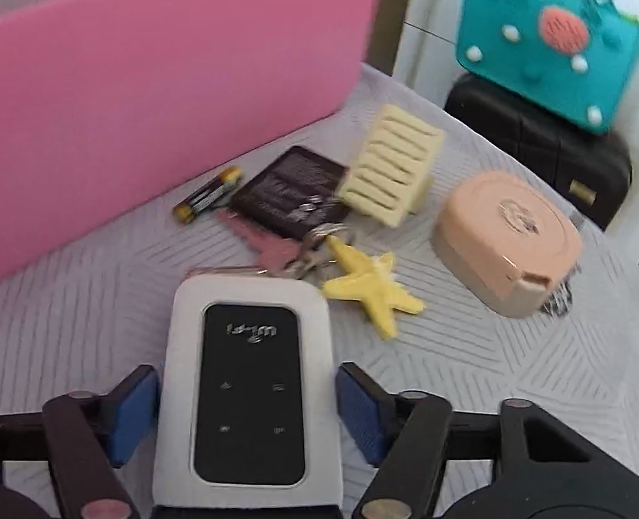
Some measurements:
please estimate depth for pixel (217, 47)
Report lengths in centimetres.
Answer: about 19.4 centimetres
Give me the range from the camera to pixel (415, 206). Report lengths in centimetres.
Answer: about 24.9 centimetres
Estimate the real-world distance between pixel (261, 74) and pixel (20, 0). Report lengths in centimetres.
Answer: about 21.9 centimetres
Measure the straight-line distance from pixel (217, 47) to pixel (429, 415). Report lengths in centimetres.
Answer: about 17.7 centimetres
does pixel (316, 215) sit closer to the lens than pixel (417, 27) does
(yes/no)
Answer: yes
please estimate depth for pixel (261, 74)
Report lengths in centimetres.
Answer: about 22.9 centimetres
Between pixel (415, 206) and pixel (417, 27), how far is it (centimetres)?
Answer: about 91.4 centimetres
